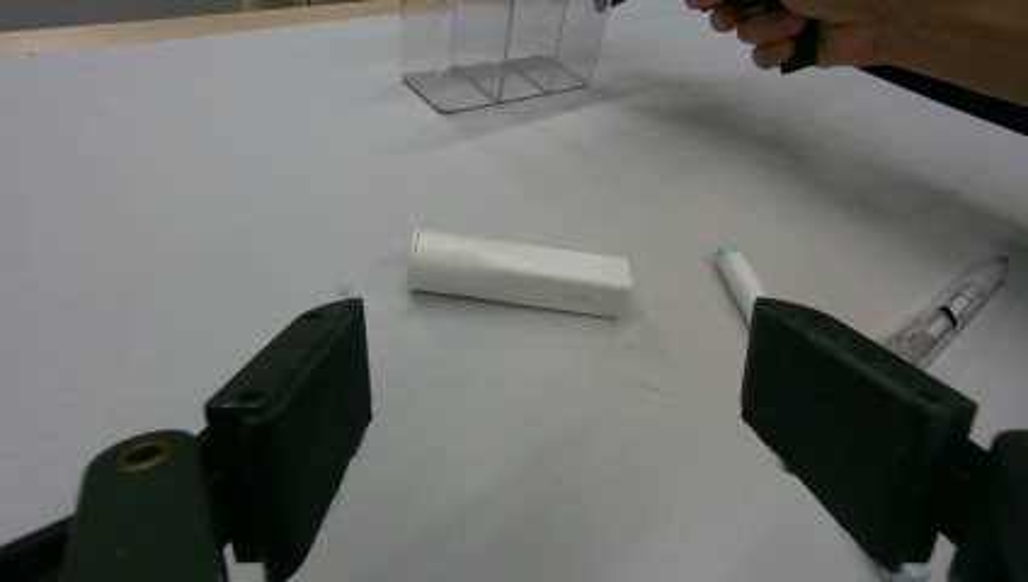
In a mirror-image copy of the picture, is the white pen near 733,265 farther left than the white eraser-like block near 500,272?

Yes.

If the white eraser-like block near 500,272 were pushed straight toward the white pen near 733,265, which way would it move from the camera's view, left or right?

Right.

